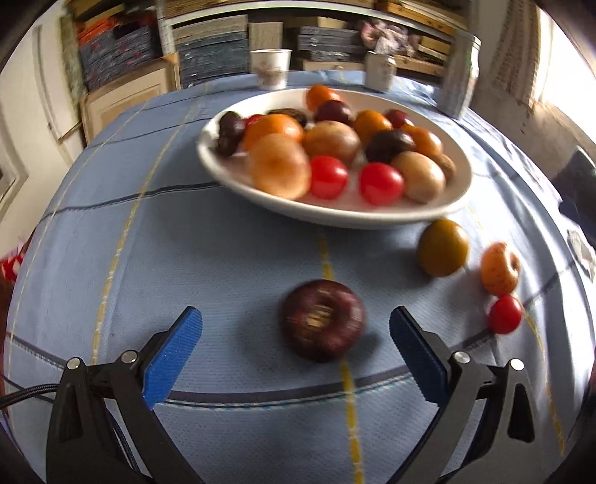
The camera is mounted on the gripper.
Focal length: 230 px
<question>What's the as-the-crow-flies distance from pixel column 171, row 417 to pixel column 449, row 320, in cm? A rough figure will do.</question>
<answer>17 cm.</answer>
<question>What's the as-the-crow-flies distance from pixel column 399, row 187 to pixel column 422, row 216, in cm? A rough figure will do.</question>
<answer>4 cm.</answer>
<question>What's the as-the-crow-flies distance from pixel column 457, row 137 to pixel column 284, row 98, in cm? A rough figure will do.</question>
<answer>29 cm.</answer>
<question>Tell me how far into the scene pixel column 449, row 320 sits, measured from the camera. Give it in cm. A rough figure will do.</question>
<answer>11 cm.</answer>
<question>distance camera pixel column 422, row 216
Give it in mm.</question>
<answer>111 mm.</answer>
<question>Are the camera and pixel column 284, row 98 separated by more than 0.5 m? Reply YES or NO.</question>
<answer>NO.</answer>
